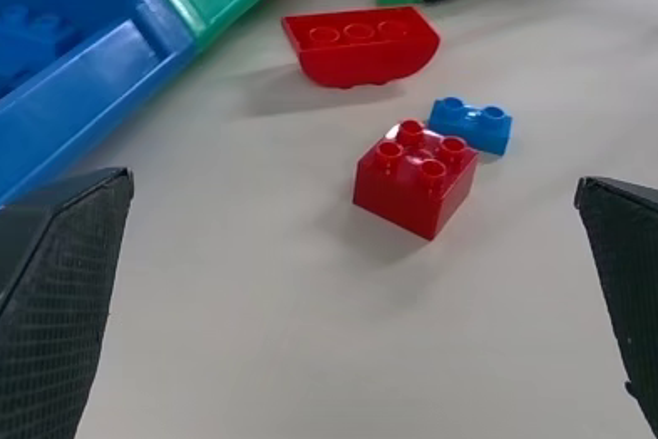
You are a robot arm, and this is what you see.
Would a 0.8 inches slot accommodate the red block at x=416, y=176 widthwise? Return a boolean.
false

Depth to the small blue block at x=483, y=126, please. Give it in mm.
252 millimetres

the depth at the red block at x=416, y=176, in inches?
8.4 inches

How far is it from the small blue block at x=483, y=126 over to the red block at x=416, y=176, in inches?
2.1 inches

